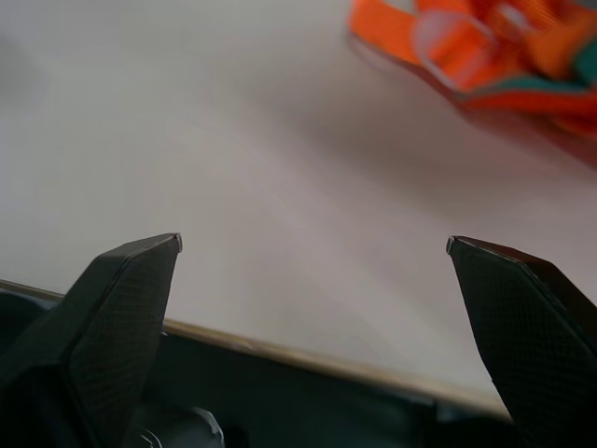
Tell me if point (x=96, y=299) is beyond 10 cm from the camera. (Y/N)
N

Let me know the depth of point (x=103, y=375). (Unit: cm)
About 6.1 cm.

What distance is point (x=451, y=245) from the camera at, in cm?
Depth: 10.1 cm.

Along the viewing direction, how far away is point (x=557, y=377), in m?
Roughly 0.061 m from the viewpoint.

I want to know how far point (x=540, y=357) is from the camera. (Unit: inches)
Point (x=540, y=357) sits about 2.5 in away.

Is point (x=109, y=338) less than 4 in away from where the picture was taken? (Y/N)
Y

